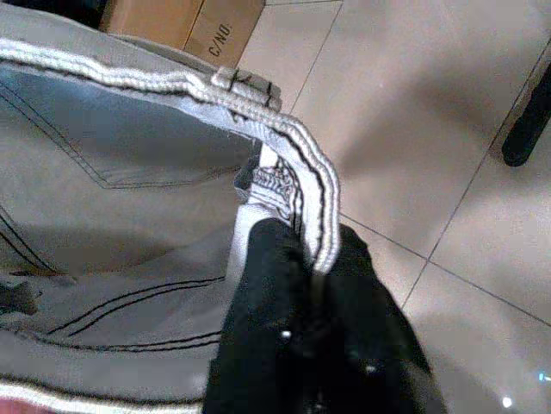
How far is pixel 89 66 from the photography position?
3.06 inches

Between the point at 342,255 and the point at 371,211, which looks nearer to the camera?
the point at 342,255

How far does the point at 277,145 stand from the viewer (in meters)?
0.081

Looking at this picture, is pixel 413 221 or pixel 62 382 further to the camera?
pixel 413 221

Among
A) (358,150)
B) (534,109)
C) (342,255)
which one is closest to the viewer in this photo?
(342,255)

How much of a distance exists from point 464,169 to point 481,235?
130 mm

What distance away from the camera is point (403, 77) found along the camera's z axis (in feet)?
2.635

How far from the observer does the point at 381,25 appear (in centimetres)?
87.1

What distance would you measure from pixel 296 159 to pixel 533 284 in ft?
2.150

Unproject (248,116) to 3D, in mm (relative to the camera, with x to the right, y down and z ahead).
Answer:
(-7, -19, 79)

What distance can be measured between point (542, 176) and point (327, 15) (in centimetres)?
72.6

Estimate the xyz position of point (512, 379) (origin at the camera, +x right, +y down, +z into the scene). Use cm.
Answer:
(37.9, 28.6, 55.6)

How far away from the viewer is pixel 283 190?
9.6 centimetres

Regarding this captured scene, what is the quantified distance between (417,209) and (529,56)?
1.102 ft

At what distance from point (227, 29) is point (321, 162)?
1288 mm

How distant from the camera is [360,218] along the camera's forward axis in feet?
2.629

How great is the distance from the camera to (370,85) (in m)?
0.854

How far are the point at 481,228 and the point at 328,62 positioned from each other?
59.7 centimetres

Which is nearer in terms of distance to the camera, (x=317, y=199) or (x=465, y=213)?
(x=317, y=199)

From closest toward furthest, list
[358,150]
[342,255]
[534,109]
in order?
[342,255], [534,109], [358,150]

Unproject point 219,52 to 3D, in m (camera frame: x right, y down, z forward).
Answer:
(-0.204, -0.529, 1.227)

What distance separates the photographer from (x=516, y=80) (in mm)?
633

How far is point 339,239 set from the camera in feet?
0.240
